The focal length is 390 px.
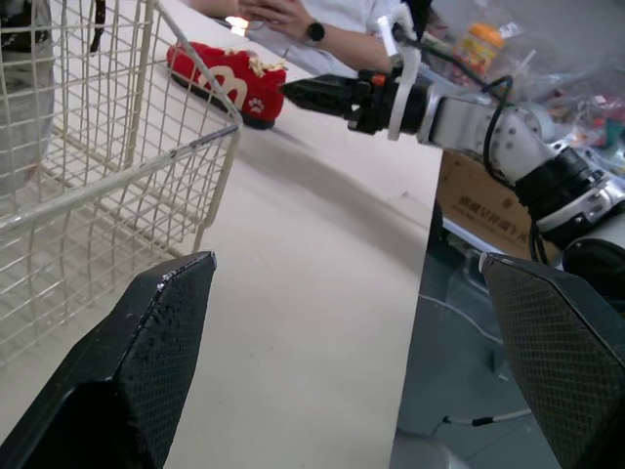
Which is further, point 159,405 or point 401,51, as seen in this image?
point 401,51

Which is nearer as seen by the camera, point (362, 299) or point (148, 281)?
point (148, 281)

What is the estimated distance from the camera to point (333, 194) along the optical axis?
408mm

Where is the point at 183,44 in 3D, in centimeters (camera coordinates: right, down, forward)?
(-6.9, -9.8, 19.7)

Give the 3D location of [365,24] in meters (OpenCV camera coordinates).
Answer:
(0.127, -0.536, 0.977)

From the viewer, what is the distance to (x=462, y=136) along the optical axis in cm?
36.1

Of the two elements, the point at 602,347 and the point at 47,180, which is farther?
the point at 47,180

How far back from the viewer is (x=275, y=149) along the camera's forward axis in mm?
432

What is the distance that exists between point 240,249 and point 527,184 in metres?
0.254

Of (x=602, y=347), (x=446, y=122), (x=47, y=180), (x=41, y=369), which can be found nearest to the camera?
(x=602, y=347)

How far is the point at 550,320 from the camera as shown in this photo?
7.3cm

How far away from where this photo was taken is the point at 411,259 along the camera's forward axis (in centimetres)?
37.9

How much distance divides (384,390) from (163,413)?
208 millimetres

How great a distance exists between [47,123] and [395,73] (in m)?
0.286

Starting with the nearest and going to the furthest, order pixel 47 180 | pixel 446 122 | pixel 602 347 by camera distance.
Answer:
1. pixel 602 347
2. pixel 47 180
3. pixel 446 122

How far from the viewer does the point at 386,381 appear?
257 mm

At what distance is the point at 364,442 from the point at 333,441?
20mm

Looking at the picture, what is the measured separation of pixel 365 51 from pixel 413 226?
2.171 feet

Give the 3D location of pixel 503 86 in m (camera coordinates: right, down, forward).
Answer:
(0.181, -0.143, 0.369)

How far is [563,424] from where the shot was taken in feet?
0.223

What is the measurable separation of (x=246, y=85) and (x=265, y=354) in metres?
0.298

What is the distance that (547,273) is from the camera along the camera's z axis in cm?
7.9

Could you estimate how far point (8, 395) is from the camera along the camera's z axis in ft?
0.551
